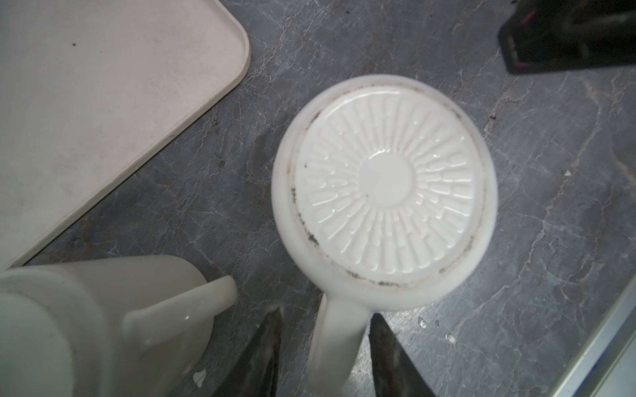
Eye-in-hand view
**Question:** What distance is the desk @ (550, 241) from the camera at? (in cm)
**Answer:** 16.6

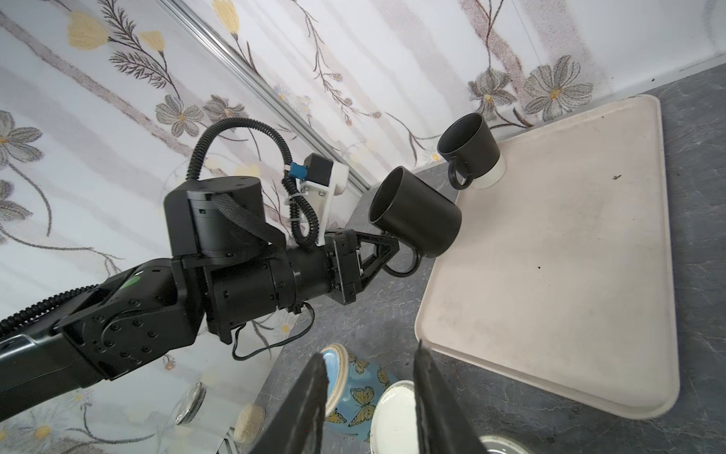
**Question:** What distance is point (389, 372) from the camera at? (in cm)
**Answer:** 41.6

